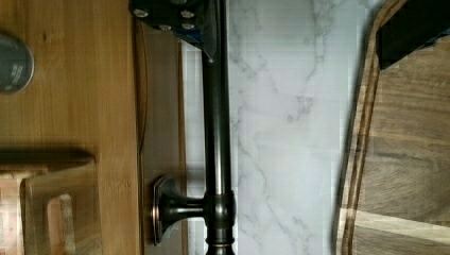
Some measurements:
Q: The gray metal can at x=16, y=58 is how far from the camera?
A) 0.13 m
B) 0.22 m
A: B)
